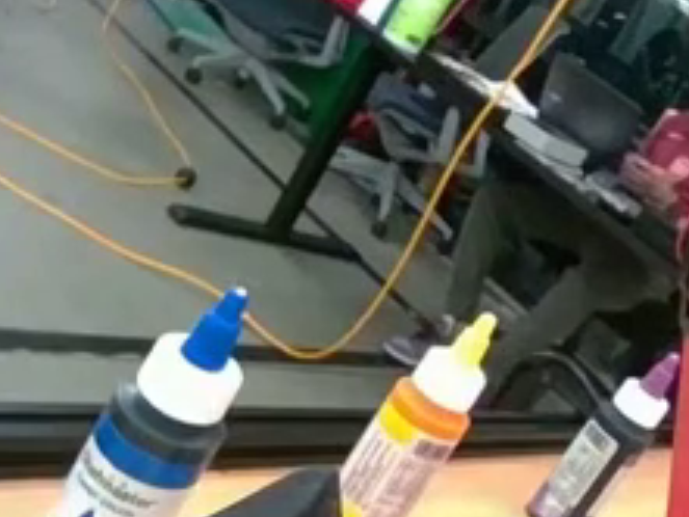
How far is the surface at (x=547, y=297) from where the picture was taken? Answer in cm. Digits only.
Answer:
218.7
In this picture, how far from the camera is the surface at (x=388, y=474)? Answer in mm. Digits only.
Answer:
418
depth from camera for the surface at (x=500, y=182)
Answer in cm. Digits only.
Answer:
221.9
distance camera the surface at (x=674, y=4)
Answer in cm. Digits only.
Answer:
322.1
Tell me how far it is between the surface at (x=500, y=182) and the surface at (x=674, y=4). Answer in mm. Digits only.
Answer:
1405
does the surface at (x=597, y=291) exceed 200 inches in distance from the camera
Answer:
No.
